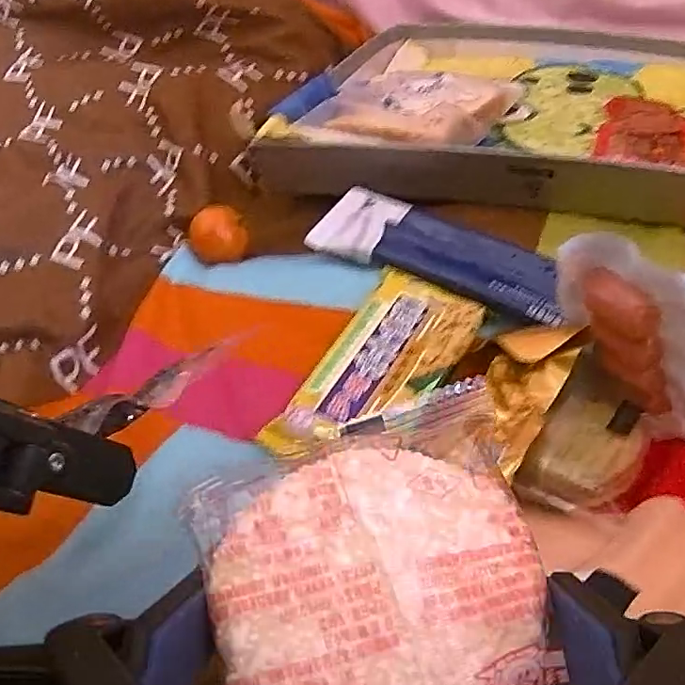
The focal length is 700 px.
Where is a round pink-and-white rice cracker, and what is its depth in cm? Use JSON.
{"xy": [374, 604], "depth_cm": 12.5}
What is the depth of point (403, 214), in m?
0.342
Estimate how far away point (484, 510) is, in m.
0.140
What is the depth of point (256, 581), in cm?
12.9
